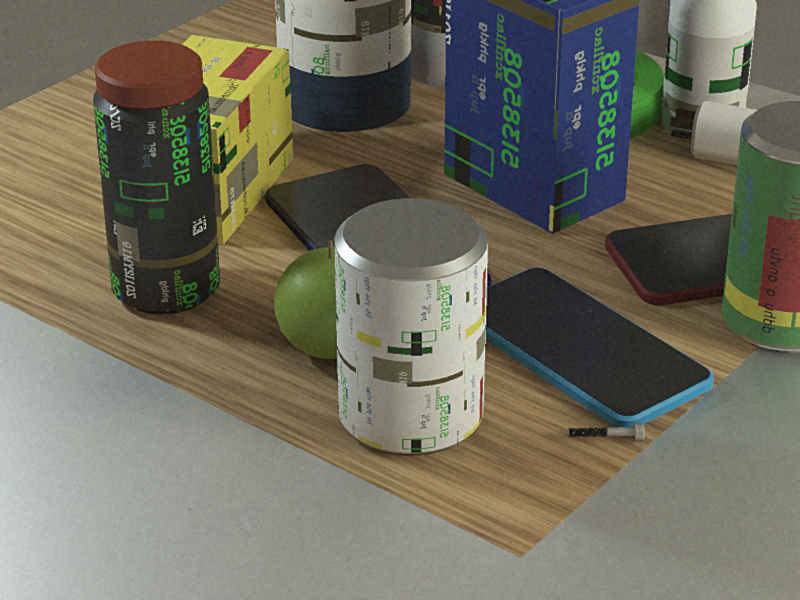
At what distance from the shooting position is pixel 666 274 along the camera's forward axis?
108.6 centimetres

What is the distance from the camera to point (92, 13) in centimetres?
354.9

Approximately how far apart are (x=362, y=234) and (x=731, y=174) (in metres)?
0.360

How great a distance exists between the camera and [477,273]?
36.08 inches

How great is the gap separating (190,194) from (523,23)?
0.714 ft

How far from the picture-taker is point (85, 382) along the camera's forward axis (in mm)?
1013

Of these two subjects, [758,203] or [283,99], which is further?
[283,99]

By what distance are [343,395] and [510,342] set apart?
0.373 feet

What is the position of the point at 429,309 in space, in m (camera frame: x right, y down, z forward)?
(0.014, 0.004, 0.908)

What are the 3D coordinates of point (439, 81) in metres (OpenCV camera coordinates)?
(0.027, -0.148, 1.304)

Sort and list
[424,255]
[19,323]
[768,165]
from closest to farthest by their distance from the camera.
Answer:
[424,255] < [768,165] < [19,323]

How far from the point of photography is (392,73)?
124.4 cm

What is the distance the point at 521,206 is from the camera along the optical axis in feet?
3.781

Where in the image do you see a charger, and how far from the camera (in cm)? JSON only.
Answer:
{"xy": [712, 130], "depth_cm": 119.6}

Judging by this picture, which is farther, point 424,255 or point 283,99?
point 283,99

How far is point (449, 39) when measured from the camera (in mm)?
1149

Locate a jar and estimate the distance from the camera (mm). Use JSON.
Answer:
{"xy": [157, 176], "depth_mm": 1014}

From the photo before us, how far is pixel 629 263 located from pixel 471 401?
0.186 metres

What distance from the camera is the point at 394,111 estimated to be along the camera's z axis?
1.260 metres
